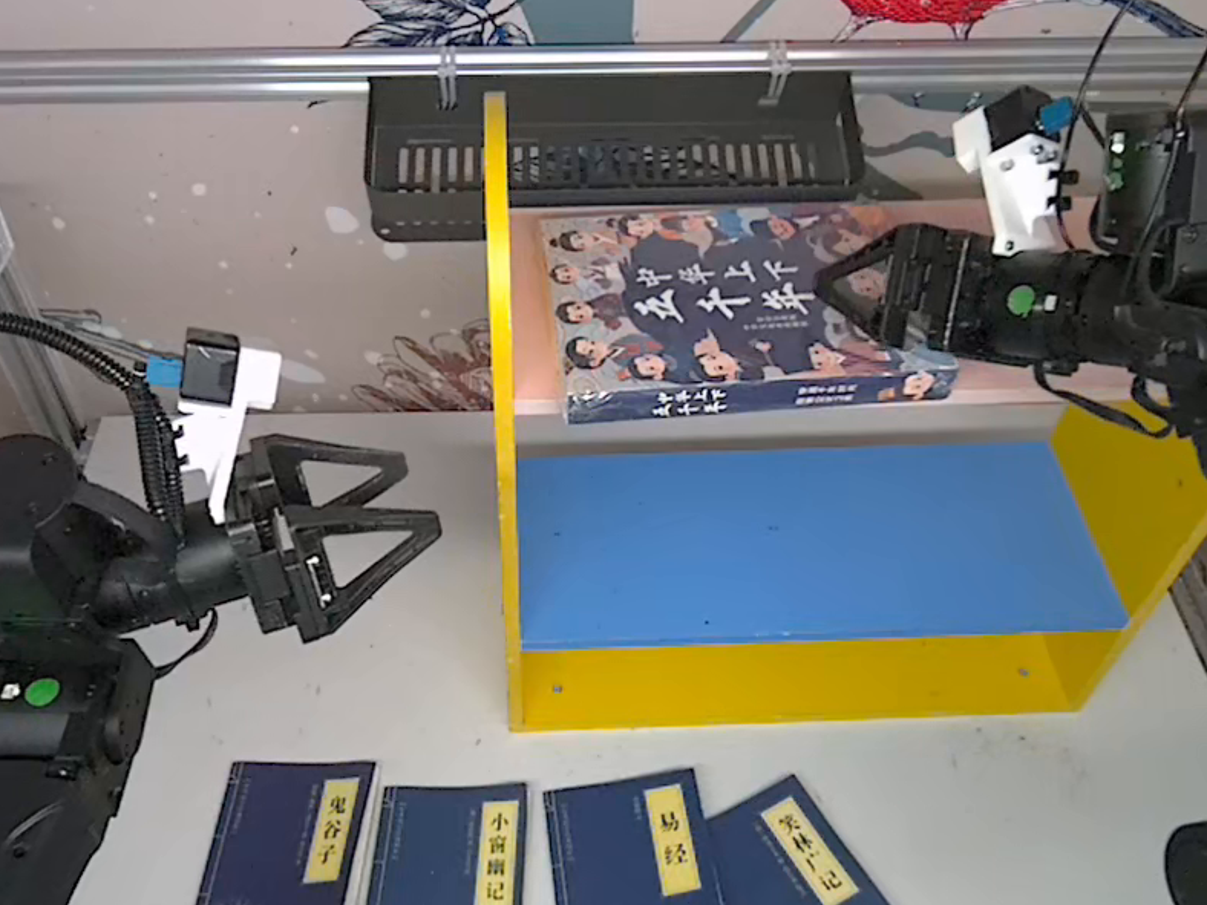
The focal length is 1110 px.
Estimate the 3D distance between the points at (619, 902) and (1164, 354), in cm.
57.9
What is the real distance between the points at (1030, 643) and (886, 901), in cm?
30.9
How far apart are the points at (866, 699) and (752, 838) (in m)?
0.172
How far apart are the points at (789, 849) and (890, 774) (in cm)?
12.2
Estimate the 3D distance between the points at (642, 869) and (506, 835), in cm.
11.3
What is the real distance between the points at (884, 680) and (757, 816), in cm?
18.2
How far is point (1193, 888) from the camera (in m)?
0.526
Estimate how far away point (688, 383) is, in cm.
64.8
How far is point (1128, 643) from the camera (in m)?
0.907
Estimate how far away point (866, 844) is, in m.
0.914
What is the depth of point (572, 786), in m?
0.945
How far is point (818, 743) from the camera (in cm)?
97.7
